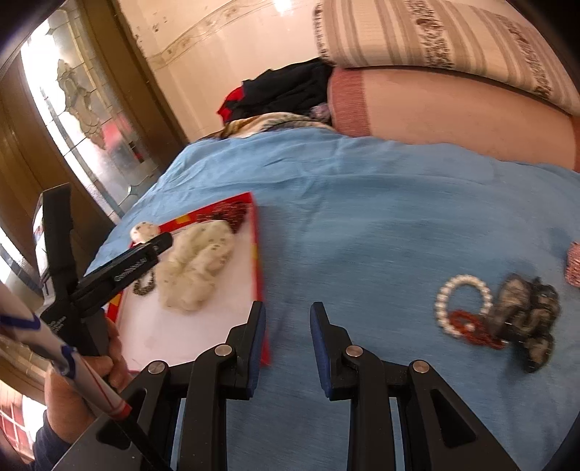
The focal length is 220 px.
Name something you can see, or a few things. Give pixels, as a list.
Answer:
- dark patterned scrunchie [526,319]
- pearl bracelet [460,297]

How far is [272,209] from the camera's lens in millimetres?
348

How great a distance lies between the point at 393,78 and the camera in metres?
0.339

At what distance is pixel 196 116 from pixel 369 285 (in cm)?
125.2

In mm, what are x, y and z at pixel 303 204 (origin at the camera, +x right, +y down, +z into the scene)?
(27, -71, 337)

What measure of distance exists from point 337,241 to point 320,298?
0.253 ft

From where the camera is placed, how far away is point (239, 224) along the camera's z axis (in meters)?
0.332

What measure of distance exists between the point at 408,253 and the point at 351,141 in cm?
32.5

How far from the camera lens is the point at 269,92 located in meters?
0.579

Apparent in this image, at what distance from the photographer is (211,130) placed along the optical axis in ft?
3.461

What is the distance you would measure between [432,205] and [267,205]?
0.254 m

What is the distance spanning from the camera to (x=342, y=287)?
0.746 feet

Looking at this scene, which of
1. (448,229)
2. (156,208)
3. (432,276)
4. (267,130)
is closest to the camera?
(432,276)

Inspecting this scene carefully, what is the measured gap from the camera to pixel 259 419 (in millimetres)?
158

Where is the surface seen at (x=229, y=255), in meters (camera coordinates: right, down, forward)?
(-0.074, 0.007, 0.284)

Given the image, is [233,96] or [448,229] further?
[233,96]

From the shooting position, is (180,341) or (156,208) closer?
(180,341)

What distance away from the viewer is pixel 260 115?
558mm
